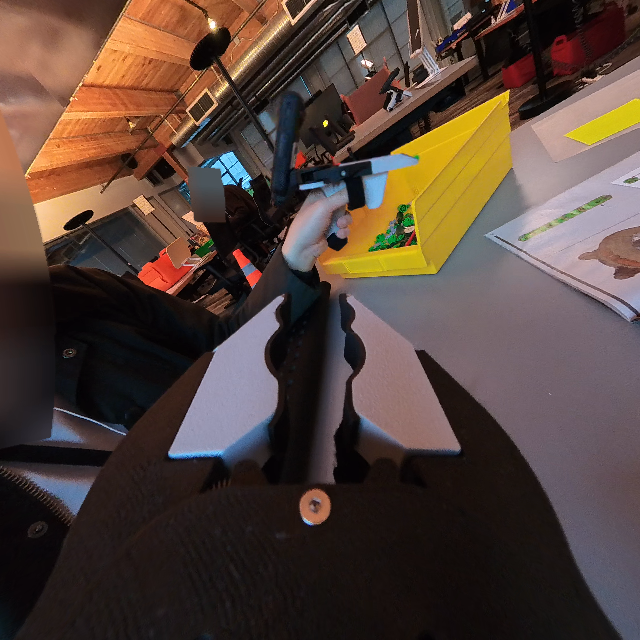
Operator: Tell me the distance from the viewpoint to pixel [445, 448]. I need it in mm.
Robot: 64mm.
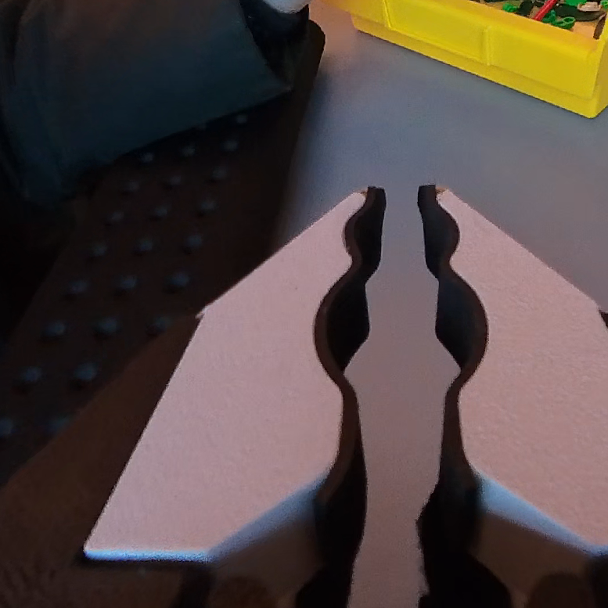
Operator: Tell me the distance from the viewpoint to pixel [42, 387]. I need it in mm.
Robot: 260mm.
